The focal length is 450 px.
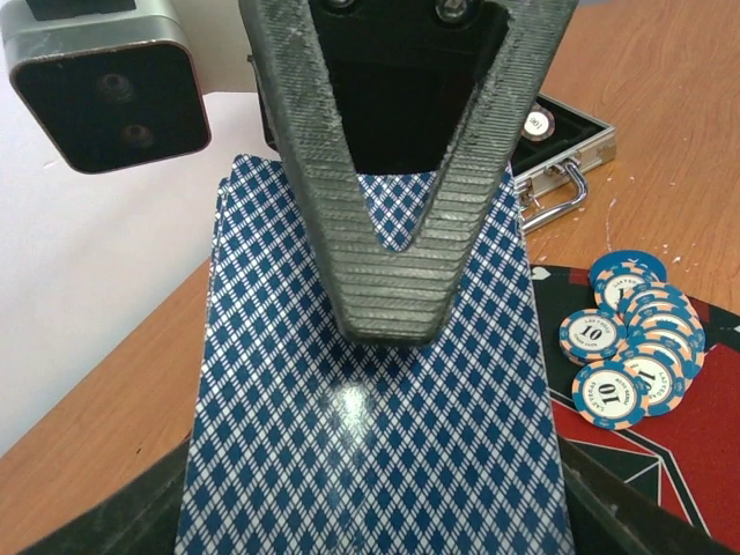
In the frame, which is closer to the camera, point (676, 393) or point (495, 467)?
point (495, 467)

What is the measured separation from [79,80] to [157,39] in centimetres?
2.3

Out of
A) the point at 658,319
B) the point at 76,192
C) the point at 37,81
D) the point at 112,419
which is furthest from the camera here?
the point at 76,192

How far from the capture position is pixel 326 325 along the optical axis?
3.04 inches

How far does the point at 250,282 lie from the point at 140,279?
549 mm

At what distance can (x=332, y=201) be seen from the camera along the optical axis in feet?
0.231

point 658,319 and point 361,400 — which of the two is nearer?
point 361,400

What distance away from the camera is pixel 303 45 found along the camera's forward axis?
0.076 metres

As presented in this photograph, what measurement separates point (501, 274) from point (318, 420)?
4.0cm

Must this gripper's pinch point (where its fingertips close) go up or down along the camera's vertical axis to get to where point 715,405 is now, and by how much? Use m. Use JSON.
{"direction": "down", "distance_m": 0.034}

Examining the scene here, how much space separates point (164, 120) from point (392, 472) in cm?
12.0

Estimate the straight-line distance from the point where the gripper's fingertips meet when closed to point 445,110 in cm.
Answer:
8.9

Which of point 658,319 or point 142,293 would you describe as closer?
point 658,319

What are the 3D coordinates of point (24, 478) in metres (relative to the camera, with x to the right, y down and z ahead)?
(-0.332, 0.194, 0.435)

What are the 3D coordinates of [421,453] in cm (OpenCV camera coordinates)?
(0.8, 2.7, 6.8)

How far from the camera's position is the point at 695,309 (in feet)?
0.935

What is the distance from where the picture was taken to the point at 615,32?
23.32 inches

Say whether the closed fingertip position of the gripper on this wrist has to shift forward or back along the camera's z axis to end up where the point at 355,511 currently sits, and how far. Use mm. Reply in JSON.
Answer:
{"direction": "back", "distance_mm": 30}

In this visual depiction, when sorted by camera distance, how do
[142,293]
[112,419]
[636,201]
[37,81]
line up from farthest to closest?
[142,293]
[112,419]
[636,201]
[37,81]

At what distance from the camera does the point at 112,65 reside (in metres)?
0.114

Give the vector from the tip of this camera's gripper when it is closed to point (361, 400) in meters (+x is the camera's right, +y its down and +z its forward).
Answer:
(-0.002, -0.016, -0.023)

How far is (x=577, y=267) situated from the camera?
0.349 m

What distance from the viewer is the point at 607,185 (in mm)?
398

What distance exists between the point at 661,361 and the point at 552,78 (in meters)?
0.447

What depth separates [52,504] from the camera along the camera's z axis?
395mm

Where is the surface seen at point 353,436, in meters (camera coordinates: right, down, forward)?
(-0.002, 0.024, 0.069)

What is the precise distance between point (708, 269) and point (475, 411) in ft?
1.043
